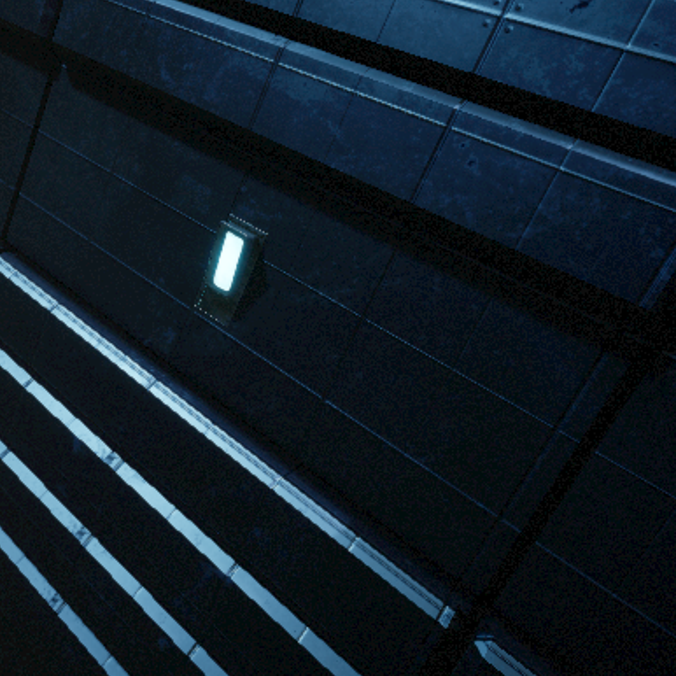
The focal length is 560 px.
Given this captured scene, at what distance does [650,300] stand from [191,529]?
401 centimetres

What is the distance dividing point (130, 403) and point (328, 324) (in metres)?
2.12

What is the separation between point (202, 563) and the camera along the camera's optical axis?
16.4 feet

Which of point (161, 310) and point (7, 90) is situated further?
point (7, 90)

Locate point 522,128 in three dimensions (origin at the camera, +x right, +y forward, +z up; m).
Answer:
(1.16, 3.65, 1.35)

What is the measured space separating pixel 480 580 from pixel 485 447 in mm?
952

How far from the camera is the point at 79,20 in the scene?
4979mm

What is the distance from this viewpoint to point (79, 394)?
544cm

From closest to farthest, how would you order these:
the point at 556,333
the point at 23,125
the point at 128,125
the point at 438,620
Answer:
the point at 556,333 → the point at 438,620 → the point at 128,125 → the point at 23,125

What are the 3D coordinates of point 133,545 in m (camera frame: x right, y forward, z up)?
(-1.96, 5.33, -1.96)

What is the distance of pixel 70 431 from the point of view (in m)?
5.54

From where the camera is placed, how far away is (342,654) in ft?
15.4

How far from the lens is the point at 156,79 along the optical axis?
469cm

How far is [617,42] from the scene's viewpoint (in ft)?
11.1

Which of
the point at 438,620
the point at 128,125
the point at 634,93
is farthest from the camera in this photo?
the point at 128,125

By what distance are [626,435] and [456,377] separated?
3.49ft

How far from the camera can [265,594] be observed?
4856mm

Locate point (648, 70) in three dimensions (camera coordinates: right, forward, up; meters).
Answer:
(1.76, 3.34, 1.55)

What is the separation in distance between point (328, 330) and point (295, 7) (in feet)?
8.29

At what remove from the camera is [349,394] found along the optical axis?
14.8 ft

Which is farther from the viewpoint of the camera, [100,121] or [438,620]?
[100,121]

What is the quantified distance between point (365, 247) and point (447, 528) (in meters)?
2.14

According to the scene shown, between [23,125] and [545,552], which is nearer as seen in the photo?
[545,552]
